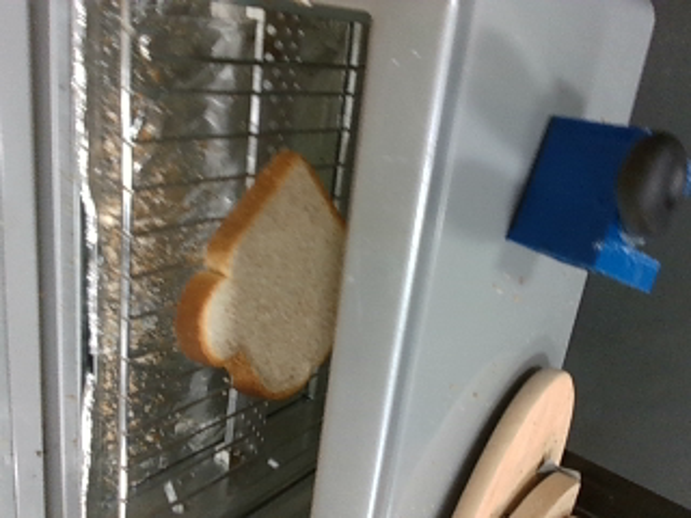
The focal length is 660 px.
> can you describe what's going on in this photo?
a slice of bread is sitting on a wire rack over a crumb-covered, shiny bottom, next to a silvery-grey metal surface. a blue piece with a dark rounded part is on that surface, and some light wooden pieces are nearby. the picture looks turned on its side.
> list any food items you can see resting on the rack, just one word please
bread
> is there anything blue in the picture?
yes, there is
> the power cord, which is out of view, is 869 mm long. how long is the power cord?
869 mm
> I'm trying to figure out if the spot at pixel (659, 175) or the spot at pixel (597, 111) is closer to the camera. Which?
spot at pixel (659, 175)
> Find the distance between the blue block at (573, 191) and the camera. Measure in cm. Number only.
24
